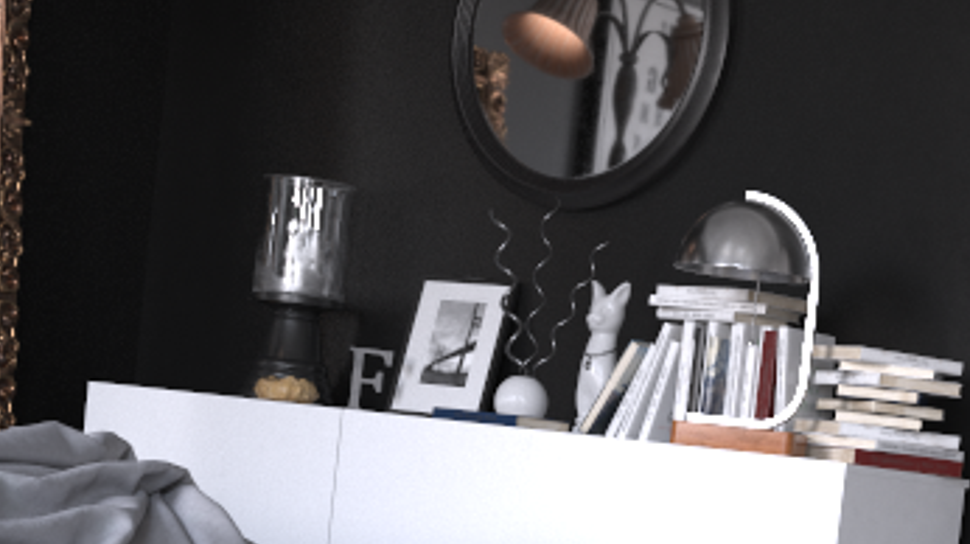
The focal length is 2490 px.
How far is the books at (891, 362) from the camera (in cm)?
578.3
